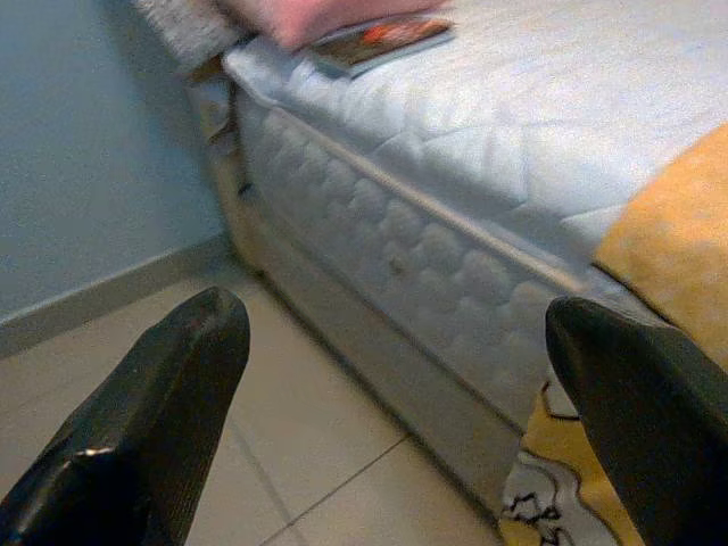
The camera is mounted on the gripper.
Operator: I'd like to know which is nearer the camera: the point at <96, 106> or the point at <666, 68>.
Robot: point at <666, 68>
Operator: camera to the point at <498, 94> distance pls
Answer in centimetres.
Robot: 49.6
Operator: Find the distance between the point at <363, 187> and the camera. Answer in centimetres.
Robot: 58.3
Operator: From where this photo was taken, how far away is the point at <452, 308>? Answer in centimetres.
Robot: 49.8
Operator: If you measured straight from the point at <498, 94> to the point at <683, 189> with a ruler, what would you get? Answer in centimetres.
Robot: 23.5
